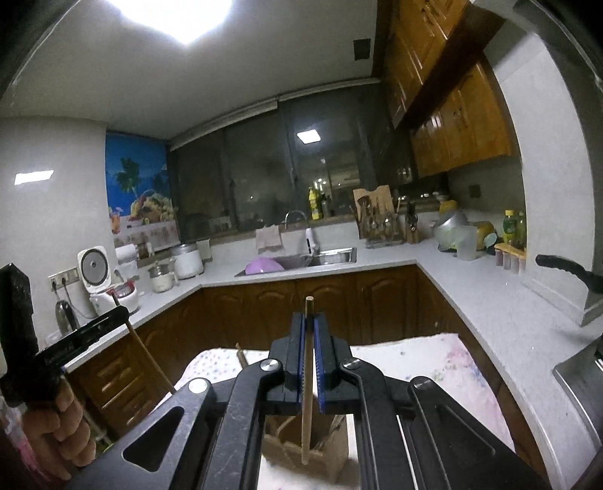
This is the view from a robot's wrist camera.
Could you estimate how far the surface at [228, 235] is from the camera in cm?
Close to 204 centimetres.
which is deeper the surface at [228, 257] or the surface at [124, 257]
The surface at [228, 257], by depth.
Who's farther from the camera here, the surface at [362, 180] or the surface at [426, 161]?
The surface at [362, 180], by depth.
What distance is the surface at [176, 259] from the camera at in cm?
The surface at [176, 259] sits about 167 centimetres away.
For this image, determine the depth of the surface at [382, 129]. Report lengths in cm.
Estimated at 168 centimetres.
